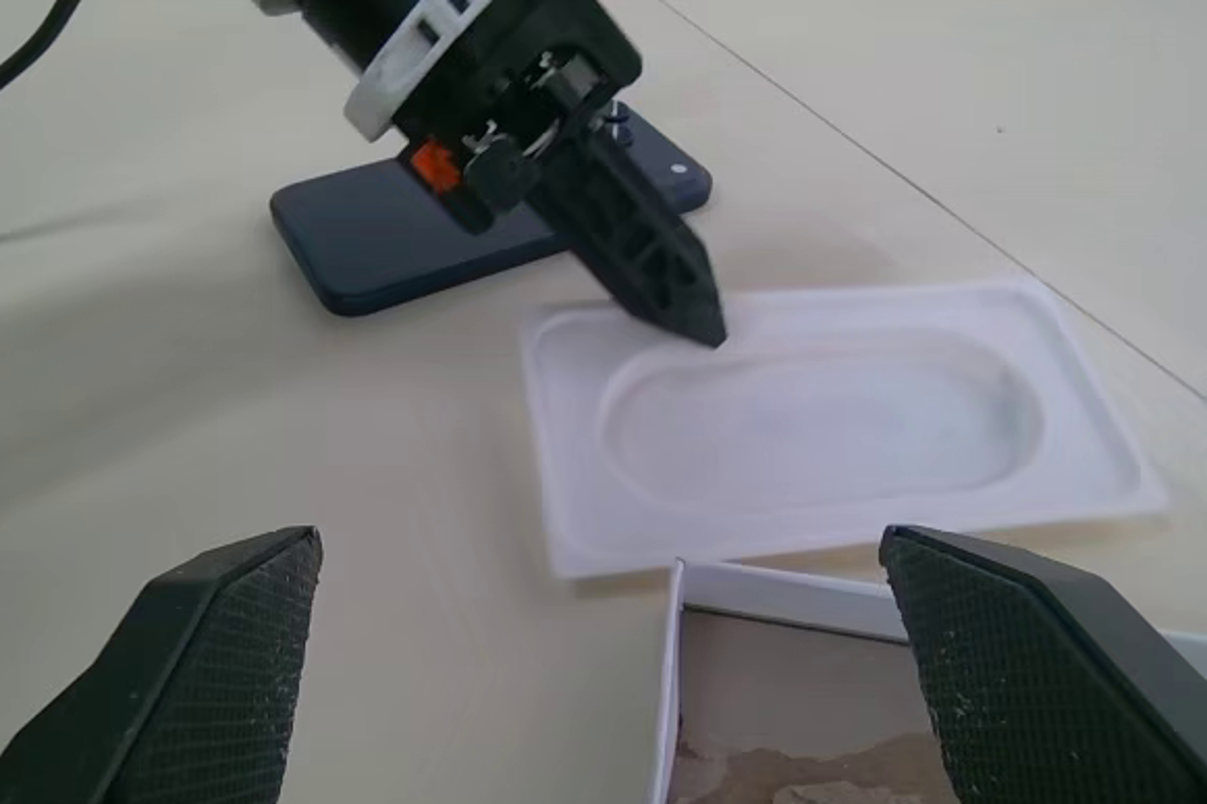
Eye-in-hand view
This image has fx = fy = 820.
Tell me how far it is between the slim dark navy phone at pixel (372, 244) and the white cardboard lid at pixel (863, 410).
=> 175 millimetres
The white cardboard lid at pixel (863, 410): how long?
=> 183 millimetres
